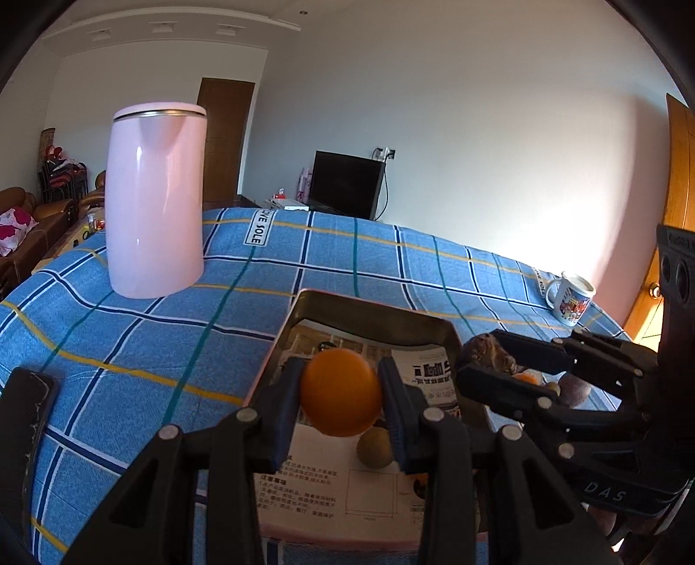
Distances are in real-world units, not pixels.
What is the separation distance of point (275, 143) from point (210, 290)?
10.944ft

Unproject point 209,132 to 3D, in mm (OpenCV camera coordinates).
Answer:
(-2024, -2552, 3160)

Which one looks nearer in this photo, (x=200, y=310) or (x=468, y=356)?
(x=468, y=356)

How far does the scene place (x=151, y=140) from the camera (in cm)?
17.4

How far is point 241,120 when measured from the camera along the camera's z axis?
3364mm

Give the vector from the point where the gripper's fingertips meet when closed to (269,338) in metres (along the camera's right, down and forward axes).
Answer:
(-0.066, 0.004, 0.110)

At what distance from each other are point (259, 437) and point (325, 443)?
103mm

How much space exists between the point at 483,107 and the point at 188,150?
1.54 m

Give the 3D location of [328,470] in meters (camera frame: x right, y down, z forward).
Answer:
(-0.007, 0.108, 0.140)

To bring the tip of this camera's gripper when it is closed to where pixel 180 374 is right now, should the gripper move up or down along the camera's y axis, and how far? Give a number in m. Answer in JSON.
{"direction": "down", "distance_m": 0.025}

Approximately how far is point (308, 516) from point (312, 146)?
273.1cm

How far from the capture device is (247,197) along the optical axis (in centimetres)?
385.0

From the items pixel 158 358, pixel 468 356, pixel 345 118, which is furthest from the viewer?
pixel 345 118

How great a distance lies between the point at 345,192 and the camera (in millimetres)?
1810

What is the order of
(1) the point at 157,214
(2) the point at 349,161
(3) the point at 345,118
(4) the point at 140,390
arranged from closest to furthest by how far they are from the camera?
(4) the point at 140,390 < (1) the point at 157,214 < (2) the point at 349,161 < (3) the point at 345,118

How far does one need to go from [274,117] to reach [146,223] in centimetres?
356.1

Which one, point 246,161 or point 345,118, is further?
point 246,161

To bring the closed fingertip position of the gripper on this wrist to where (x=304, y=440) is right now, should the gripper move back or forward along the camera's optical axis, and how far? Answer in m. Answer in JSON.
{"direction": "forward", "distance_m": 0.026}

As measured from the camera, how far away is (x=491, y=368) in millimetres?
116

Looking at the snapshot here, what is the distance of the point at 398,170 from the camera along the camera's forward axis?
1.61m

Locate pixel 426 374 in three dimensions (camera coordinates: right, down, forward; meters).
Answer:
(0.080, 0.072, 0.230)

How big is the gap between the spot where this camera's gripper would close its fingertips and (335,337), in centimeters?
12.7

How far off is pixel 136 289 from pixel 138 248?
0.05 m

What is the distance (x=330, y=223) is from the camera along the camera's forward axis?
0.44 metres

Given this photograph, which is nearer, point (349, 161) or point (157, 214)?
point (157, 214)

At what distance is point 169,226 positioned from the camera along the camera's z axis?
23.9cm

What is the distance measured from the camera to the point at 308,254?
398mm
